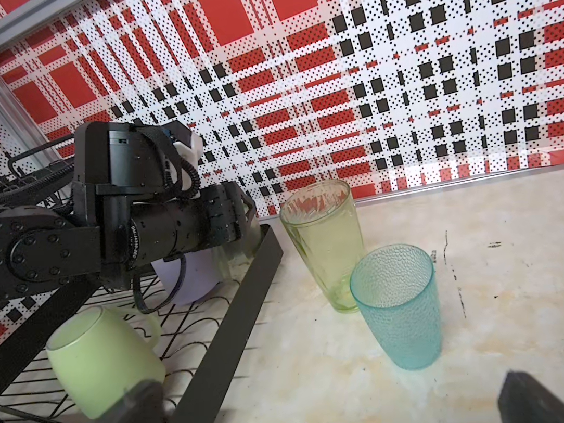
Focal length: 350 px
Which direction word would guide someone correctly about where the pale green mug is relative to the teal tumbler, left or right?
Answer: Left.
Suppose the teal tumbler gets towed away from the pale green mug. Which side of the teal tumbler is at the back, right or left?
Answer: Left.
